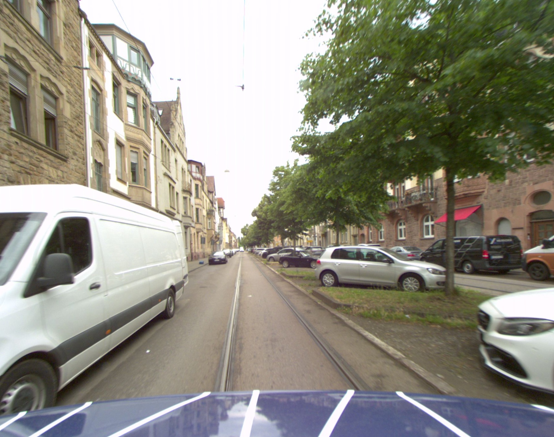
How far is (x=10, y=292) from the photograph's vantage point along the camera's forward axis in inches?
83.9

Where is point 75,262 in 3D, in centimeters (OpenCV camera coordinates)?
(-236, 51, 305)

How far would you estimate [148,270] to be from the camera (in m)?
5.14

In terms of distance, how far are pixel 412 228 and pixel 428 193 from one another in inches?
136

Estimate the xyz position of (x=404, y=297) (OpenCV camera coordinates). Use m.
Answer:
(3.58, 2.24, 7.98)

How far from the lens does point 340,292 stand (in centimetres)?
870

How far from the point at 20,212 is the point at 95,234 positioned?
0.92 meters

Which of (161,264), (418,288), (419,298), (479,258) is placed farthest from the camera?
(479,258)

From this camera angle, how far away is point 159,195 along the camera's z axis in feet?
73.3

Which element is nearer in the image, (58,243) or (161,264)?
(58,243)

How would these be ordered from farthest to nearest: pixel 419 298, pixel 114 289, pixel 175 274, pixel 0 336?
1. pixel 419 298
2. pixel 175 274
3. pixel 114 289
4. pixel 0 336

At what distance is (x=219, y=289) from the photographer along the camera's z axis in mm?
11357

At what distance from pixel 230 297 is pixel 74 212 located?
6.78m

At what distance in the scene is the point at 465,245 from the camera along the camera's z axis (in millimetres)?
14075

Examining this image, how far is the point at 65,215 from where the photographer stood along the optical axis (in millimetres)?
3113

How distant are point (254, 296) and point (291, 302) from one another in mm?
1671

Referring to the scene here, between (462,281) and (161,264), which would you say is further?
(462,281)

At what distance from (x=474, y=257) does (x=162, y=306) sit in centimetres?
1381

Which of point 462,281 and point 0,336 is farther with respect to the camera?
point 462,281

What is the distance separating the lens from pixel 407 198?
2543 cm

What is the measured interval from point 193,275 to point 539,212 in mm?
20109

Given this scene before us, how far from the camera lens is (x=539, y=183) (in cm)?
1568

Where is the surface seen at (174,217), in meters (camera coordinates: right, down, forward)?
(-10.15, -0.06, 27.13)
